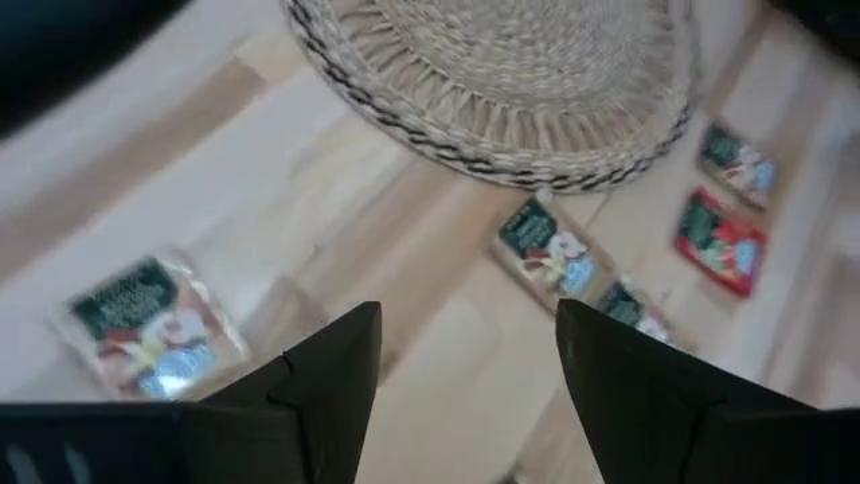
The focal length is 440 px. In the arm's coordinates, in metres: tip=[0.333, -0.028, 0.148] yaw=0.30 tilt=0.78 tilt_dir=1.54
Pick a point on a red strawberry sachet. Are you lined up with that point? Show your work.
Red strawberry sachet: at (720, 241)
Spot straight below the gripper: (368, 375)
Gap right in the picture ≈ 0.267 m
Gap up in the picture ≈ 0.106 m
Picture right, in the arm's axes = (cos(yaw), sin(yaw)) = (cos(0.30), sin(0.30)) = (0.955, 0.296)
Picture up, in the arm's axes = (-sin(yaw), cos(yaw)) = (-0.296, 0.955)
Move = gap right * picture right + gap up * picture up = 0.267 * (0.955, 0.296) + 0.106 * (-0.296, 0.955) = (0.224, 0.180) m
New position = tip + move = (0.333, -0.028) + (0.224, 0.180) = (0.557, 0.152) m
Distance to move = sqrt(0.224^2 + 0.180^2) = 0.287 m
Lined up (within 0.02 m)? 0.287 >= 0.02, so no
